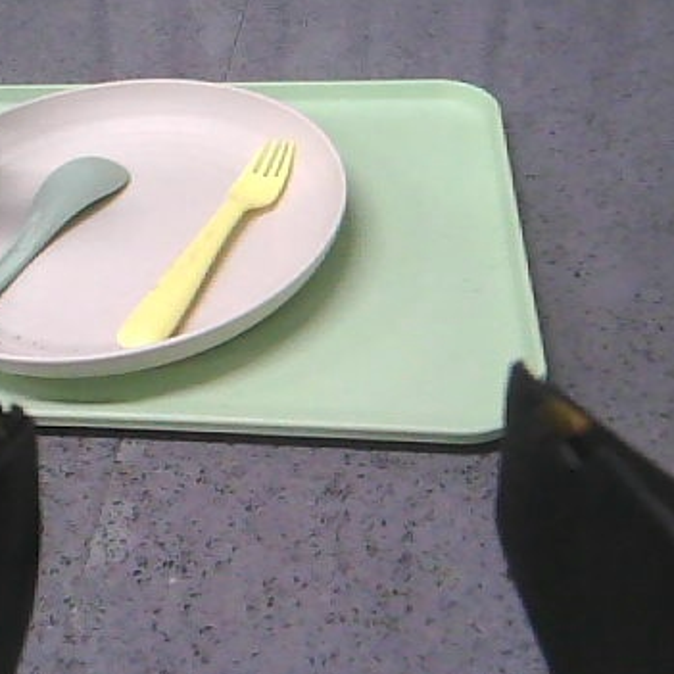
Q: Still short of the tray at [421, 248] after the jaws advance 23 centimetres straight ahead? Yes or no?
A: Yes
Q: How far must you still advance to be level with the spoon at [18, 248]? Use a full sentence.
A: The gripper's remaining advance to be level with the spoon at [18, 248] is 32.3 centimetres.
Q: gripper pushed 40 centimetres where it points... still short of the fork at [208, 248]? Yes or no?
A: No
Q: Tell me how much farther the gripper must advance to line up with the plate at [310, 200]. Use a full sentence.
A: The fingertips would draw level with the plate at [310, 200] after a forward move of 33.9 centimetres.
Q: Find the left/right offset of the spoon at [18, 248] relative to the tips of the gripper. Use a full sentence.
A: The horizontal offset in the image from the tool tip to the spoon at [18, 248] is 11.4 centimetres left.
Q: Which direction, left or right, aligns the end effector with the plate at [310, 200]? Use a full sentence.
A: To reach the plate at [310, 200], the hand has to go right.
